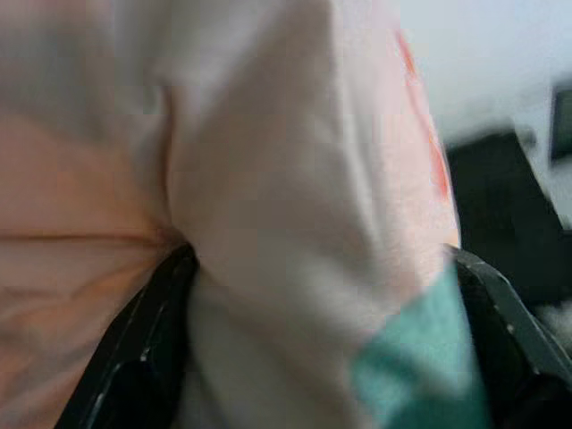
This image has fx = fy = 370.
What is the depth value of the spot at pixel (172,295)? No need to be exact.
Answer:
3 in
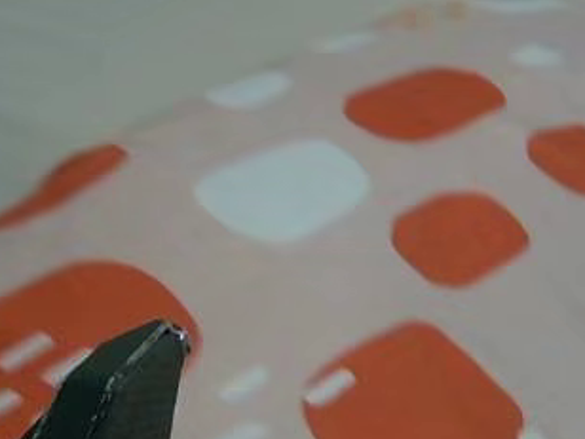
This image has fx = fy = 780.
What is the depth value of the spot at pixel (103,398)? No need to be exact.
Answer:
3 in
